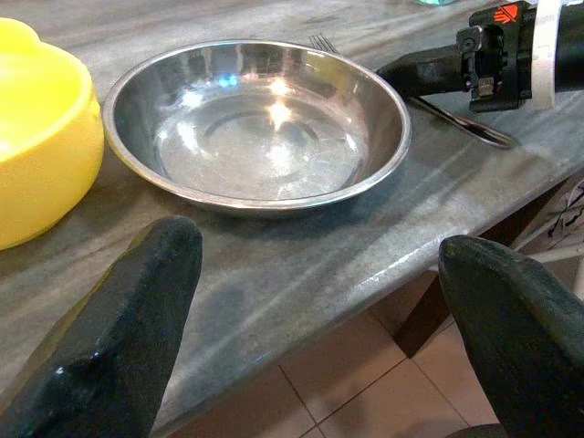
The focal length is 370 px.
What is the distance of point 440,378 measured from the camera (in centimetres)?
85.2

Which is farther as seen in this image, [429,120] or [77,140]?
[429,120]

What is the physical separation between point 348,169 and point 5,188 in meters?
0.16

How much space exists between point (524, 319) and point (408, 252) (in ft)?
0.38

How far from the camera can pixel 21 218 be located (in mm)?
133

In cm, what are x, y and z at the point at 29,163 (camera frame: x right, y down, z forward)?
(-9.1, -1.9, 12.7)

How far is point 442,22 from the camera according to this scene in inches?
15.02

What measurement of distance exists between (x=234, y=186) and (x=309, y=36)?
20.1 centimetres

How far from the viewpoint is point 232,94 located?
9.37 inches

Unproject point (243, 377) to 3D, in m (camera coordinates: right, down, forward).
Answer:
(-0.019, 0.059, 0.138)

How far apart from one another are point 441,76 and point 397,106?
0.05m

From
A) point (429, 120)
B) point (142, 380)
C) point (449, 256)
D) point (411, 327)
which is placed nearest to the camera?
point (142, 380)

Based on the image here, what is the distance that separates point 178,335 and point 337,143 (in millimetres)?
170

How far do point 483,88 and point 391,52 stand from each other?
11.4 cm

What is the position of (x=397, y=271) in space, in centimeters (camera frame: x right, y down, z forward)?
(4.9, 2.5, 17.5)

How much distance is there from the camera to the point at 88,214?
0.17m

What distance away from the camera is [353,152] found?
223mm

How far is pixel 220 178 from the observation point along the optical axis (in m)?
0.20

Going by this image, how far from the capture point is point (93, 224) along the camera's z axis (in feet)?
0.56

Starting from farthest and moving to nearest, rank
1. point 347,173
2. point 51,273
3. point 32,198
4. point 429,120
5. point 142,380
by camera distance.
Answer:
1. point 429,120
2. point 347,173
3. point 51,273
4. point 32,198
5. point 142,380

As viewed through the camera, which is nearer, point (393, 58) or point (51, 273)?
point (51, 273)

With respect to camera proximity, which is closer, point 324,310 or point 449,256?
point 449,256

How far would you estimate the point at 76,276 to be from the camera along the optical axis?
154mm
